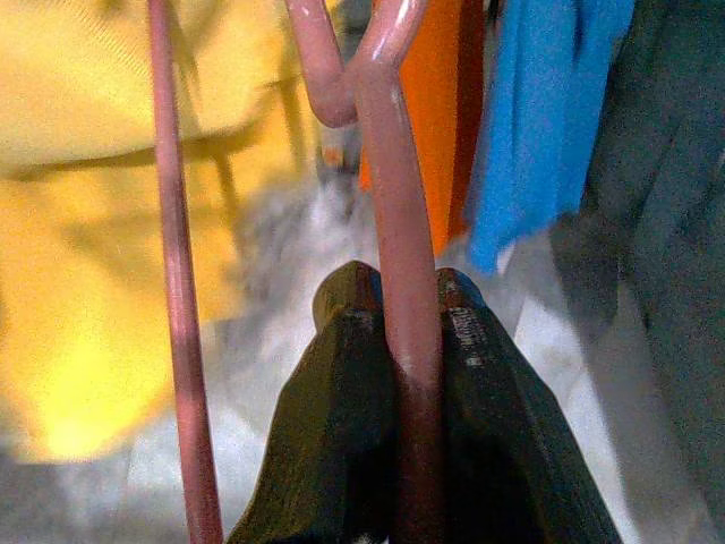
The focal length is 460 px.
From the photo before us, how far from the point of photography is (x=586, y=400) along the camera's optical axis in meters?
0.83

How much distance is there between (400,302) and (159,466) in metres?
0.90

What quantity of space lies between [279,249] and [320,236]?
0.332 feet

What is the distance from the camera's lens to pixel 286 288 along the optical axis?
999 mm

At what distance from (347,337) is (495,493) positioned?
0.03 m

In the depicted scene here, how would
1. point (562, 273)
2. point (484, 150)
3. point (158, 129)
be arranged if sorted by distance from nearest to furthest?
point (158, 129), point (484, 150), point (562, 273)

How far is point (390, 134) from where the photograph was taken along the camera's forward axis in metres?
0.07

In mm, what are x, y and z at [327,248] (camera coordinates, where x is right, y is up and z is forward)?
(-86, 45, 1061)

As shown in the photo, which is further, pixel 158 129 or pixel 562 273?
pixel 562 273

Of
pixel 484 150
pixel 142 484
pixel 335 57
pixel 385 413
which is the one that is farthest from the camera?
pixel 142 484

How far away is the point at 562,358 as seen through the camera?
87.1 cm

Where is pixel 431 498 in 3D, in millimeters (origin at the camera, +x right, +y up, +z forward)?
(9, -32, 64)

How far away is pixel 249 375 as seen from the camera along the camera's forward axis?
88.9cm

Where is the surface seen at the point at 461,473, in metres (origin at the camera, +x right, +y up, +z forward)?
(0.013, -0.027, 0.061)

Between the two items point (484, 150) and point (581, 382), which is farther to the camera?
point (581, 382)

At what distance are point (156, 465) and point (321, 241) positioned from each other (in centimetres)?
56.1

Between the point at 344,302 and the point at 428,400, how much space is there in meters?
0.02

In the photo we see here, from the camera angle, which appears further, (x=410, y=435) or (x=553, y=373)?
(x=553, y=373)

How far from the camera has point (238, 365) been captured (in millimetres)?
904

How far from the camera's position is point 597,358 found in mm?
867

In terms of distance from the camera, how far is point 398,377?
6.7 centimetres

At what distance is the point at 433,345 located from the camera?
0.224ft

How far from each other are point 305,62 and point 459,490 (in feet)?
0.29
